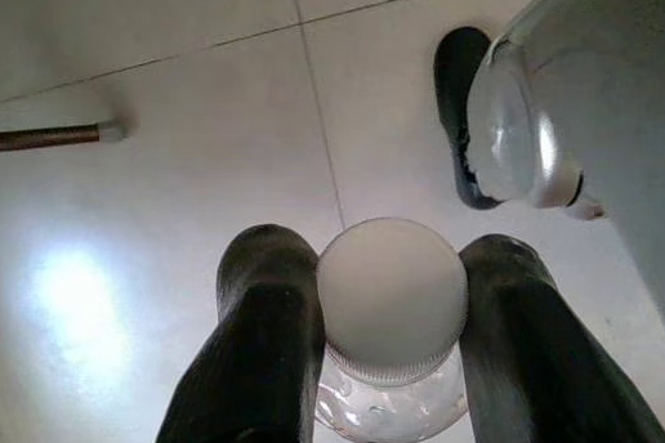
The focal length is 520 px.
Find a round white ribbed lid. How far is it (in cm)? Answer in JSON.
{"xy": [393, 298], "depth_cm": 8.7}
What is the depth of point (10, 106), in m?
0.666
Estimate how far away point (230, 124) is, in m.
0.627
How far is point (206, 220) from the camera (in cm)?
66.5
